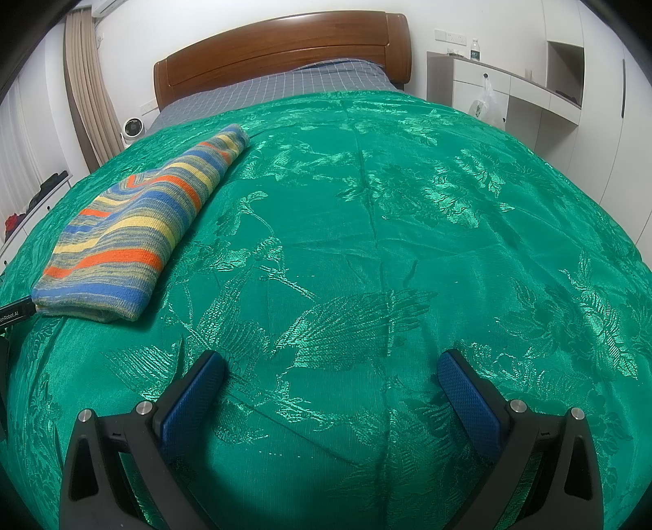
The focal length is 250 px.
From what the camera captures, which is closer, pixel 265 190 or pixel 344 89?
pixel 265 190

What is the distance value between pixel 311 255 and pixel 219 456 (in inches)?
4.11

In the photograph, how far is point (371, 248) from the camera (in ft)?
0.431

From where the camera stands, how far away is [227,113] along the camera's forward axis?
0.692 metres

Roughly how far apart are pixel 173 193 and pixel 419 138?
26.7 centimetres

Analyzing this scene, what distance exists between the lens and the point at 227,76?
3.528 ft

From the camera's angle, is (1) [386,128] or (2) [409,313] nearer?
(2) [409,313]

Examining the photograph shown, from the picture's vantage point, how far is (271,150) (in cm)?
24.5

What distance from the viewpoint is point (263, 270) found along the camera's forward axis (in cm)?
12.5

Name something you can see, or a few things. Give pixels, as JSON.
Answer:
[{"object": "brown wooden headboard", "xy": [281, 53]}]

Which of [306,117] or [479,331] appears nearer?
[479,331]

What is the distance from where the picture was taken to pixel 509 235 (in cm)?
13.4

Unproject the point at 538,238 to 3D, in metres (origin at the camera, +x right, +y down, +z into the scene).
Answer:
(0.154, -0.028, 0.133)

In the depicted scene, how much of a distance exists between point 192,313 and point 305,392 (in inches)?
2.72

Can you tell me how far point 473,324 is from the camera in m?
0.096

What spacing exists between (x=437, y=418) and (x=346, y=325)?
0.053 meters

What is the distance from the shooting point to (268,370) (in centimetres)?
9.0

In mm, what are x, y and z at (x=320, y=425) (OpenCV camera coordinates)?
(-3, 52, 75)
